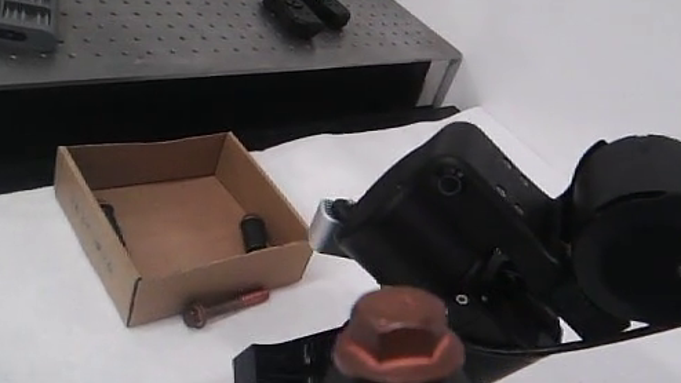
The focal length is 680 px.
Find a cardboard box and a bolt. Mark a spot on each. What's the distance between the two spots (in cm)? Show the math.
Cardboard box: pixel (208, 281), depth ≈ 49.9 cm
Bolt: pixel (224, 307), depth ≈ 51.7 cm
Difference in the image plane ≈ 2.2 cm
Depth difference = 51.7 - 49.9 = 1.8 cm
Straight-line distance = sqrt(difference in the image plane^2 + depth difference^2) = sqrt(2.2^2 + 1.8^2) = 2.8 cm
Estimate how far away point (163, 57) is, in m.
0.671
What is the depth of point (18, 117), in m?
0.573
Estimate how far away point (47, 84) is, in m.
0.574
